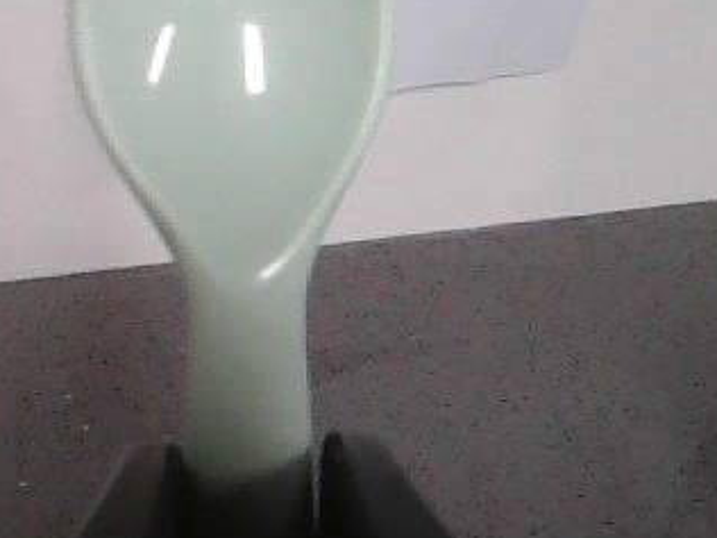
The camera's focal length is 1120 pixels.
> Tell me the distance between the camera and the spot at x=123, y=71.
11.9 cm
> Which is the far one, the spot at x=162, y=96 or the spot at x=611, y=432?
the spot at x=611, y=432
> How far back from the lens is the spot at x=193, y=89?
12.0 cm
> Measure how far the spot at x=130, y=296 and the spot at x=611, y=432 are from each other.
26.5 cm
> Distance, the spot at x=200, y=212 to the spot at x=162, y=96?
1.4 cm
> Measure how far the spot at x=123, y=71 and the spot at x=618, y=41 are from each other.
53.0 cm
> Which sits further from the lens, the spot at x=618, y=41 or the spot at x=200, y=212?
the spot at x=618, y=41
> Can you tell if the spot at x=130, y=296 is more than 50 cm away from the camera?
yes
